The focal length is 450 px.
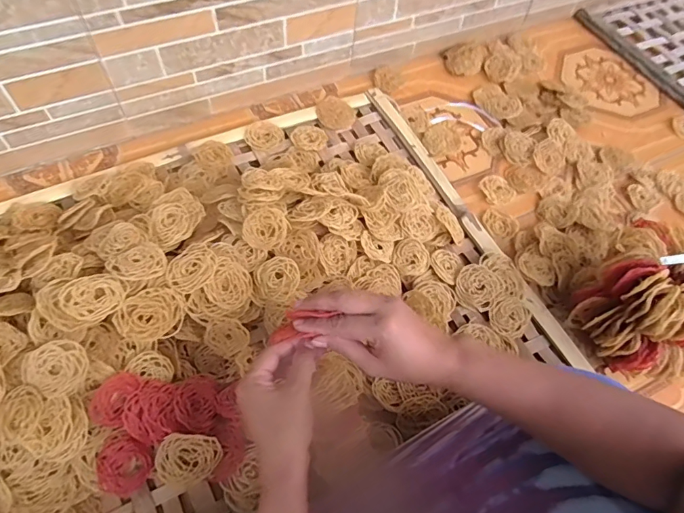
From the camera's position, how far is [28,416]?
0.438 m

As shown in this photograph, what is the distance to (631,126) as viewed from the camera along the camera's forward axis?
0.807 meters

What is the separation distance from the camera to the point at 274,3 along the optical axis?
688mm

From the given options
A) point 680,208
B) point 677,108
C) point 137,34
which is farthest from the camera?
point 677,108

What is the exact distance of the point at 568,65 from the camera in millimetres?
912

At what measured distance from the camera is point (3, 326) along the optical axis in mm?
472

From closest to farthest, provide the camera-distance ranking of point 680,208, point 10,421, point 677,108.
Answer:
point 10,421 < point 680,208 < point 677,108

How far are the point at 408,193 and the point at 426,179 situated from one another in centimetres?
7.7

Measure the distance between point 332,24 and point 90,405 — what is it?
25.91 inches

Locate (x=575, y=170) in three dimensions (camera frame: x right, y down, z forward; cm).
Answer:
(38.2, -14.0, 75.6)

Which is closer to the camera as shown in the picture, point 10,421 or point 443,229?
point 10,421

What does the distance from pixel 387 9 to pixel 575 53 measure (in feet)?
1.378

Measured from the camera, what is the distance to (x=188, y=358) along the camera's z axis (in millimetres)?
549

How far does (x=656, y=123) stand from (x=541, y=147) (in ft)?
0.765

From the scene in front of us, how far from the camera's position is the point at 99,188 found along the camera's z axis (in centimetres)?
64.6

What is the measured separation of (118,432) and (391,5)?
2.455 ft

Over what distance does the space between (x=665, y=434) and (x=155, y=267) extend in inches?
20.22

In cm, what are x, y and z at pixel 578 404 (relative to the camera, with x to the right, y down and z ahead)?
(19.5, 12.2, 37.1)

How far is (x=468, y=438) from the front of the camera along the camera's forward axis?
443 millimetres

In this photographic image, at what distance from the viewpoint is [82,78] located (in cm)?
64.2

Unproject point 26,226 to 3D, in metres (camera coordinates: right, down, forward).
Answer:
(-0.426, -0.040, 0.612)

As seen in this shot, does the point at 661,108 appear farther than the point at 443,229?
Yes

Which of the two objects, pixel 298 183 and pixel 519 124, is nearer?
pixel 298 183
